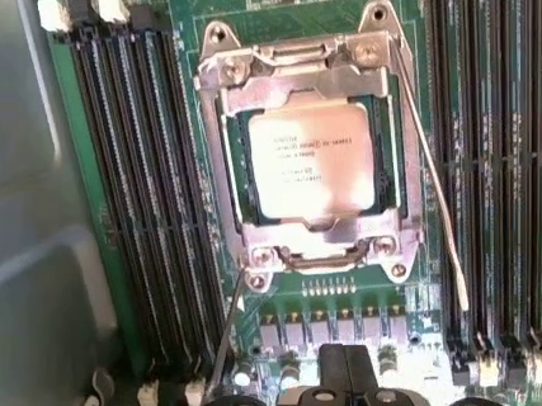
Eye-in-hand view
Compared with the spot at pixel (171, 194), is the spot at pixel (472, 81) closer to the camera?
Yes.
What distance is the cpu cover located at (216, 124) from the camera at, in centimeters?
18.5 cm.
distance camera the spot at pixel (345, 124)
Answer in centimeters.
17.2 cm.
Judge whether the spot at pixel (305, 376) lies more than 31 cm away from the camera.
No.
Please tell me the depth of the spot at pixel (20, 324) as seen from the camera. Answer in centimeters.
16.4 cm.
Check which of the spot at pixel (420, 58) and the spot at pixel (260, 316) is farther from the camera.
The spot at pixel (260, 316).
